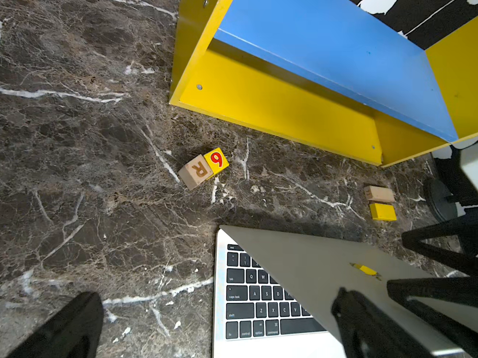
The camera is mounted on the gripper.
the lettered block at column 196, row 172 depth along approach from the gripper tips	8.4 inches
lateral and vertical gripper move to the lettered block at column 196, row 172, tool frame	left by 1.1 inches, down by 2.5 inches
